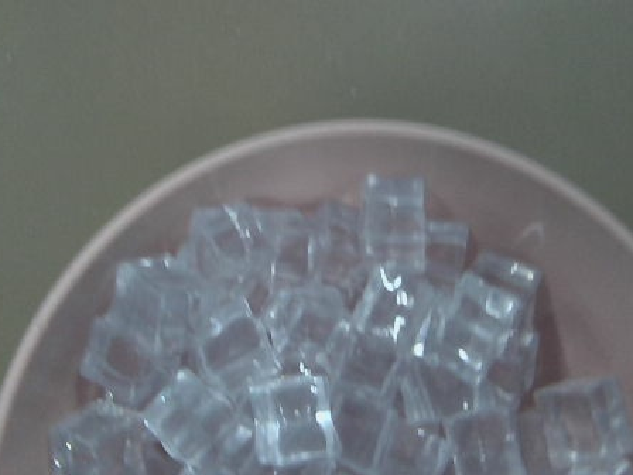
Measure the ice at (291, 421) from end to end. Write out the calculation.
Actual span ≈ 2.6 cm
Opposite edges: (284, 376), (299, 462)
Span in pixels = √((299 − 284)² + (462 − 376)²) = 87 px
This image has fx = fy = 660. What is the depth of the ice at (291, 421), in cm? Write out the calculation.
Distance = focal length × actual span ÷ span in pixels = 660 × 2.6 ÷ 87 = 19.7 cm
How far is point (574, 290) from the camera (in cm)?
21.4
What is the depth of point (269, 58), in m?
0.30
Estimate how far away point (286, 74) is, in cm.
30.1
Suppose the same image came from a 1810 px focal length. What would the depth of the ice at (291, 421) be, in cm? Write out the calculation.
Distance = focal length × actual span ÷ span in pixels = 1810 × 2.6 ÷ 87 = 54.1 cm
